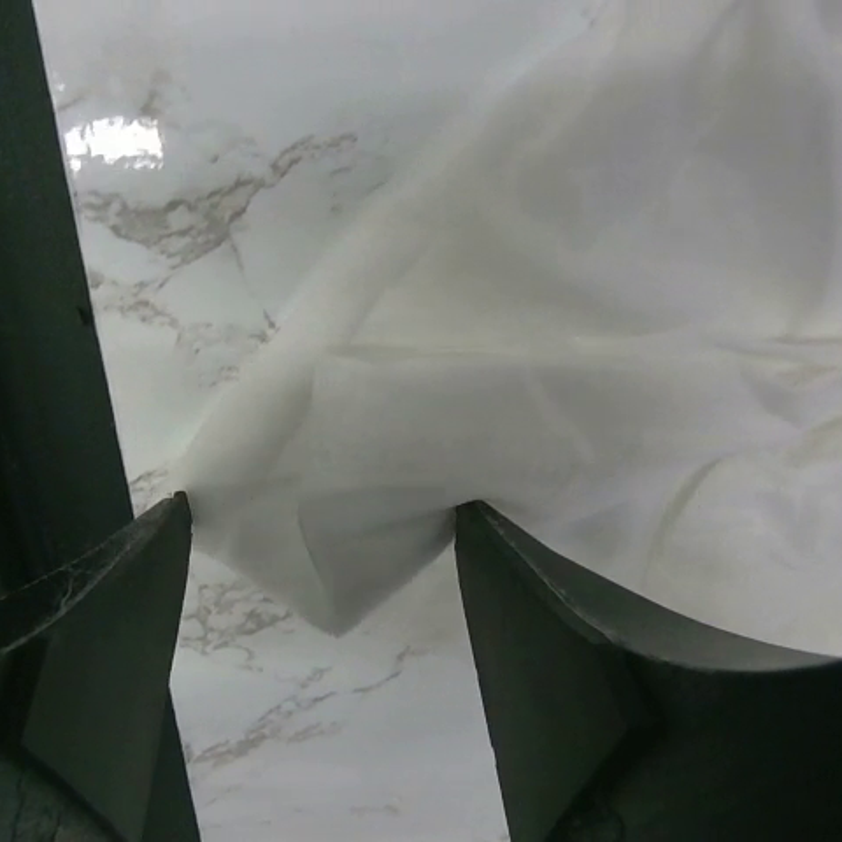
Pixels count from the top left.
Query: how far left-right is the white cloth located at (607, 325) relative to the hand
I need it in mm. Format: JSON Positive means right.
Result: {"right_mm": 59}
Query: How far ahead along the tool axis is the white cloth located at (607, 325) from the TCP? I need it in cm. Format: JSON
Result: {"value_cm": 2.4}
